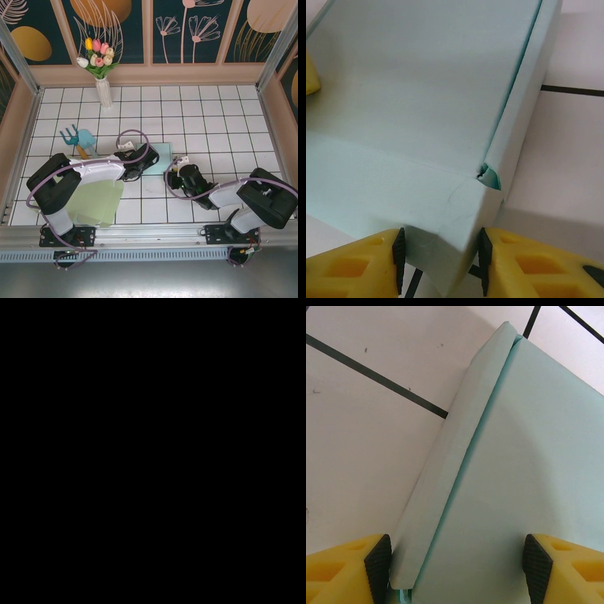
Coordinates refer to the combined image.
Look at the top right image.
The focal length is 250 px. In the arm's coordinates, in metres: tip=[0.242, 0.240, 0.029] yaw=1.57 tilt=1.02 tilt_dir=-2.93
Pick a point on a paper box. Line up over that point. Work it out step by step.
Paper box: pixel (425, 93)
Going straight down, the gripper lands at: (442, 242)
Error right in the image ≈ 0.000 m
Error up in the image ≈ 0.060 m
Image right, in the arm's axes = (cos(yaw), sin(yaw)) = (cos(1.57), sin(1.57)) = (0.001, 1.000)
Image up, in the arm's axes = (-sin(yaw), cos(yaw)) = (-1.000, 0.001)
Move = error right · image right + error up · image up = 0.000 · (0.001, 1.000) + 0.060 · (-1.000, 0.001) = (-0.060, 0.000) m
New position = tip + move = (0.242, 0.240) + (-0.060, 0.000) = (0.182, 0.240) m
Length of the move = √((-0.060)² + 0.000²) = 0.060 m
Already lined up (within 0.02 m)? 0.060 ≥ 0.02, so no
